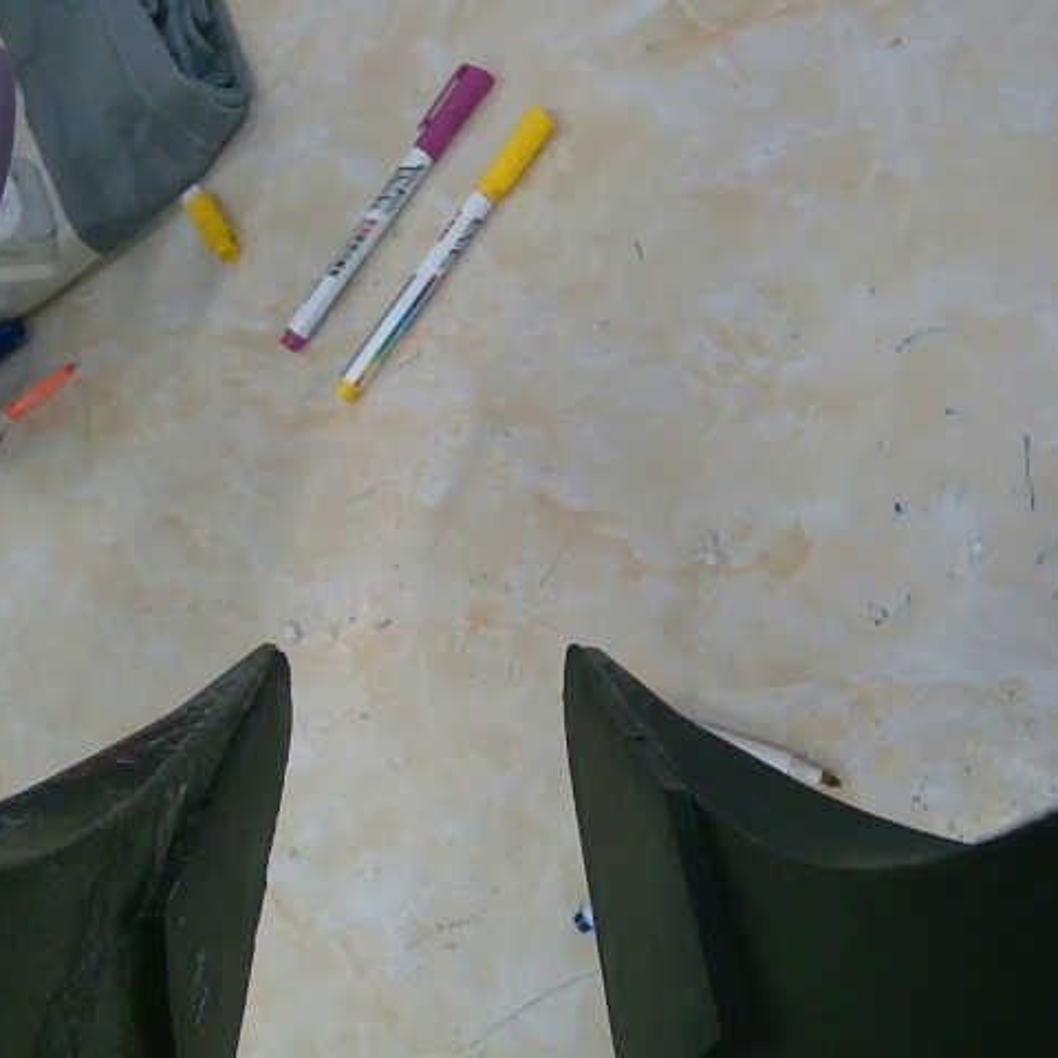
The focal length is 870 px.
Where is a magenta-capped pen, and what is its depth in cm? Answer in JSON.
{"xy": [468, 87], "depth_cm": 35.2}
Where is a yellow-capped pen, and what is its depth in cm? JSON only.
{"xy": [532, 131], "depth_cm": 33.9}
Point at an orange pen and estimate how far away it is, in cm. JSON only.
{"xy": [47, 386], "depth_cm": 43.4}
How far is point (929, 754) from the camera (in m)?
0.271
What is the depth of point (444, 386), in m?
0.351
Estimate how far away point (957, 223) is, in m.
0.287
